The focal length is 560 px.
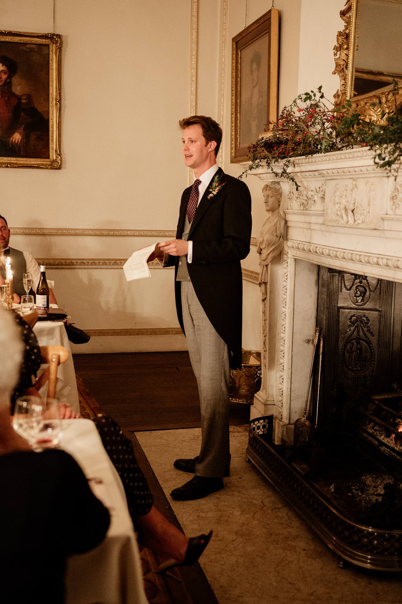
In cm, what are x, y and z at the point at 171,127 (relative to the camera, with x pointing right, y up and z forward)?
(-31, 181, 583)

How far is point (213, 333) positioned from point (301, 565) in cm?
112

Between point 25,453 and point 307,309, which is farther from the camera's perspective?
point 307,309

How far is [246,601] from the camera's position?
2155 millimetres

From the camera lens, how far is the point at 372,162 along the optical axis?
92.1 inches

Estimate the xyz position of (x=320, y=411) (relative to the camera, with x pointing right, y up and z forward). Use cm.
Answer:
(70, -64, 334)

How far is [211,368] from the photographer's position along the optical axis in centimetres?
289

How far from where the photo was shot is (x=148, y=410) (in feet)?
13.9

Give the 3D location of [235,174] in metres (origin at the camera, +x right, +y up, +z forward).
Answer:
(0.32, 1.21, 5.32)

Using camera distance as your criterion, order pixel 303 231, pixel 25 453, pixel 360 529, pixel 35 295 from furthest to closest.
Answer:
pixel 35 295 → pixel 303 231 → pixel 360 529 → pixel 25 453

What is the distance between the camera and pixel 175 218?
6.01 m

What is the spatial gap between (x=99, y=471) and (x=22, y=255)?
3492 millimetres

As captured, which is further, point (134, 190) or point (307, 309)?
point (134, 190)

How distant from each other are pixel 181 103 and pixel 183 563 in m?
4.89

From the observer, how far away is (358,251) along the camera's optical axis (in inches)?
104

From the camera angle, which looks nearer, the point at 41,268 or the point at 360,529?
the point at 360,529

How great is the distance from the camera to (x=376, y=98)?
2.75 meters

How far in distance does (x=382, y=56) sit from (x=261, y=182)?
195cm

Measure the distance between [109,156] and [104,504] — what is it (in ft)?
16.1

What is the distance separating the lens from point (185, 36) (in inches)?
226

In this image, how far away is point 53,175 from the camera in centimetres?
560

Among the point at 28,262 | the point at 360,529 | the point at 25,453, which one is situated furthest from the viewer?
the point at 28,262

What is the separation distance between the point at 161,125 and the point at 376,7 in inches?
129
